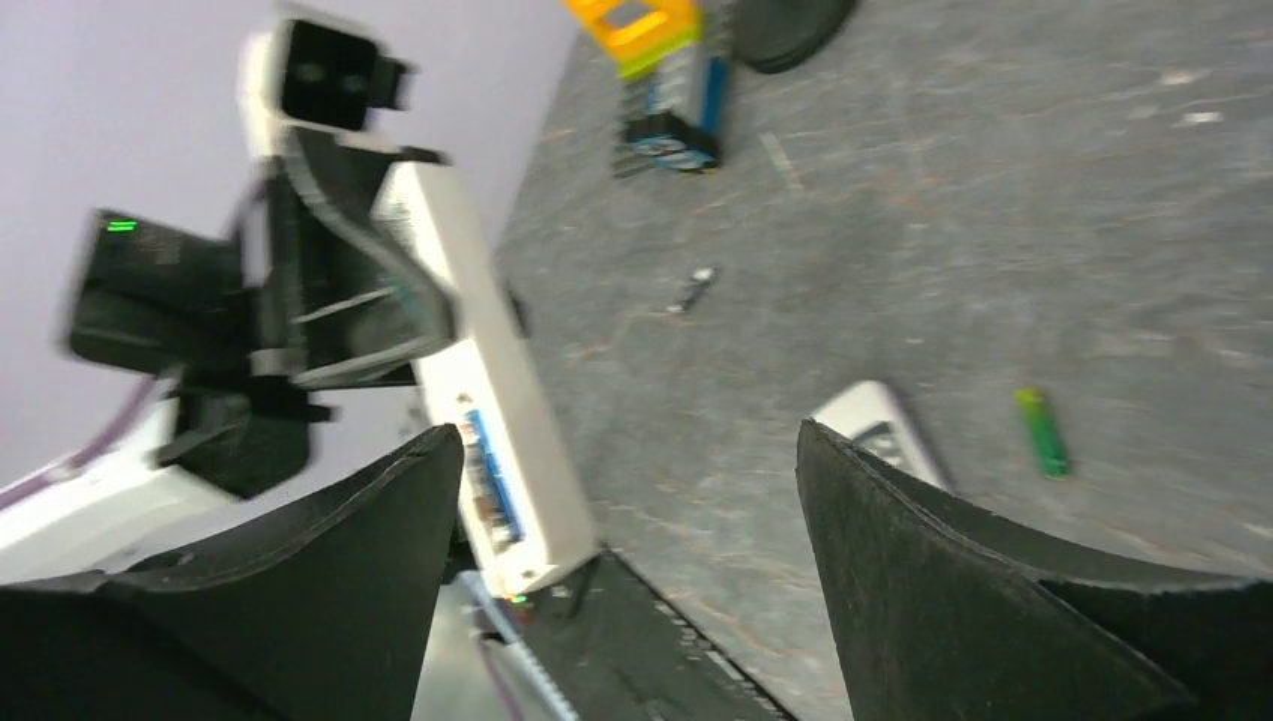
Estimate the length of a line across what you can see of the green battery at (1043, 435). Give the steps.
Physical size: about 4.3 cm
Edges: (1027, 388), (1059, 477)
Size in pixels = sqrt((1059 - 1027)^2 + (477 - 388)^2) = 95 px
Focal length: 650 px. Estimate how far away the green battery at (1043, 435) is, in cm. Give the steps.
Distance = focal length * physical size / size in pixels = 650 * 4.3 / 95 = 29.4 cm
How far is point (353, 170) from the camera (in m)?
0.253
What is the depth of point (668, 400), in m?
0.490
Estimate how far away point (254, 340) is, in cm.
32.4
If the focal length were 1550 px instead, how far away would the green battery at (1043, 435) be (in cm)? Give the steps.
Distance = focal length * physical size / size in pixels = 1550 * 4.3 / 95 = 70.2 cm
